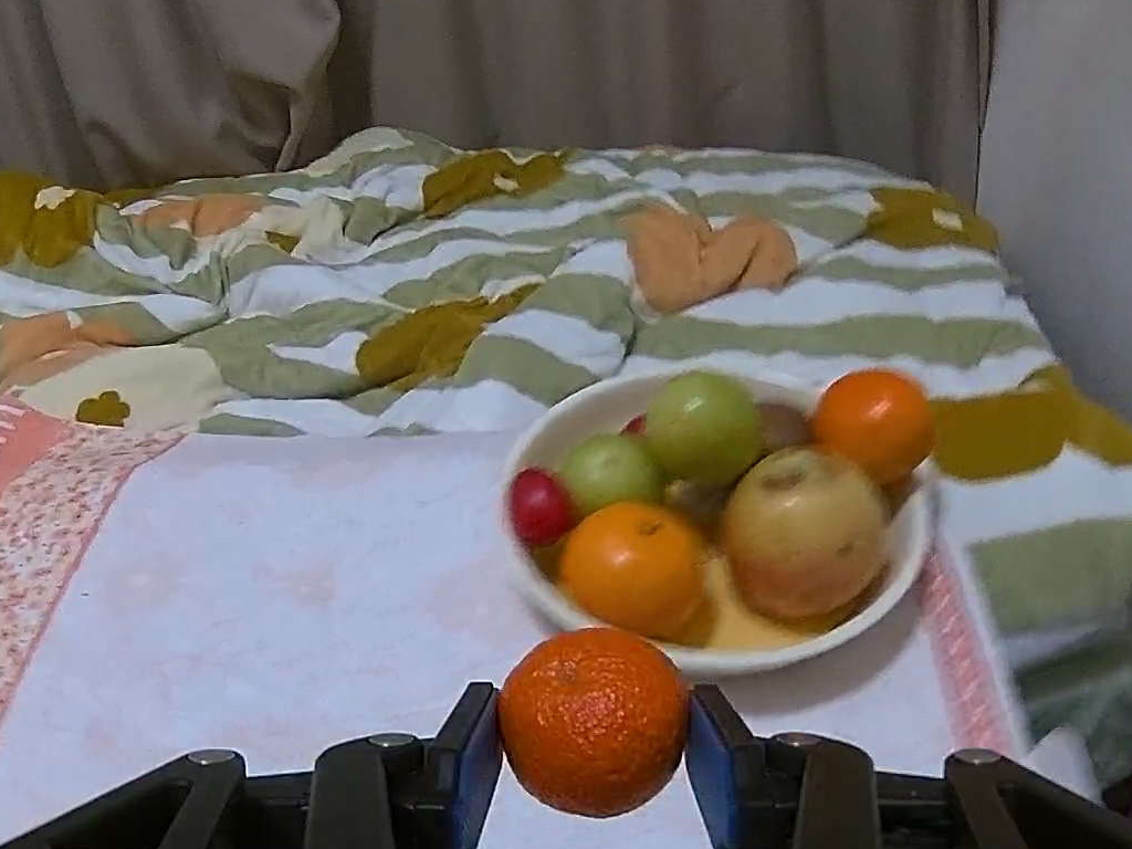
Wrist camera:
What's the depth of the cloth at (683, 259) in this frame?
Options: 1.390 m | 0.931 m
0.931 m
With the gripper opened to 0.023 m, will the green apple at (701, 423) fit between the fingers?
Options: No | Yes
No
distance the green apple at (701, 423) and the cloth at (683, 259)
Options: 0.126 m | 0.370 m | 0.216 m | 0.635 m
0.635 m
